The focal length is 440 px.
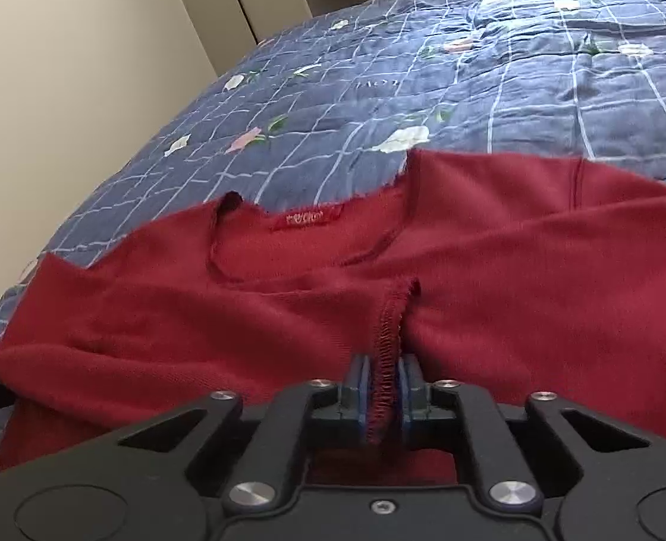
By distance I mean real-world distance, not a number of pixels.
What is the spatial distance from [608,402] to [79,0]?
5.870 feet

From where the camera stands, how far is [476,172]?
25.5cm

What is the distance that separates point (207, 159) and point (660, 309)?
0.486 meters

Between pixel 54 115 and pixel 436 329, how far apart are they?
1504mm

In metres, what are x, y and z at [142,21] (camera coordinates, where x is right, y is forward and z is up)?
(-0.798, 1.463, 0.978)

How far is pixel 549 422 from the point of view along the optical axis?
0.073 meters

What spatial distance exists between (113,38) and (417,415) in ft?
5.809

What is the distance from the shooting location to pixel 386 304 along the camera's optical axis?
16.5 cm

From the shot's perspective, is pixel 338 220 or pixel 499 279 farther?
pixel 338 220

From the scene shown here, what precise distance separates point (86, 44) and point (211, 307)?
1569 millimetres

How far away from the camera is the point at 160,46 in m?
1.562

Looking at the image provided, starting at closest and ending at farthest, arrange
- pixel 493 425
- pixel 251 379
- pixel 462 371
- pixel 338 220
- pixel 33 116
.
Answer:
pixel 493 425, pixel 462 371, pixel 251 379, pixel 338 220, pixel 33 116

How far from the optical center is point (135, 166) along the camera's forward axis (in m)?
0.625

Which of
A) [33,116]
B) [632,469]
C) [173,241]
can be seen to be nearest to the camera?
[632,469]

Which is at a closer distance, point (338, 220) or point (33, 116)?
point (338, 220)

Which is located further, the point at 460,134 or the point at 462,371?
the point at 460,134

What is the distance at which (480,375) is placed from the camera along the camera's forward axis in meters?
0.149

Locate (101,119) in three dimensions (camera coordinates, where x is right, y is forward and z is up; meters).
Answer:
(-0.837, 1.362, 0.520)

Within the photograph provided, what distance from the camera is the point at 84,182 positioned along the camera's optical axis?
1.316m

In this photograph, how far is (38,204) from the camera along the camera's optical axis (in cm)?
116.6

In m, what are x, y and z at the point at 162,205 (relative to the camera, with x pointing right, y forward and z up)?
(-0.184, 0.448, 0.068)

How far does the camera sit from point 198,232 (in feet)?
1.175

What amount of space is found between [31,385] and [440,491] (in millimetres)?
240
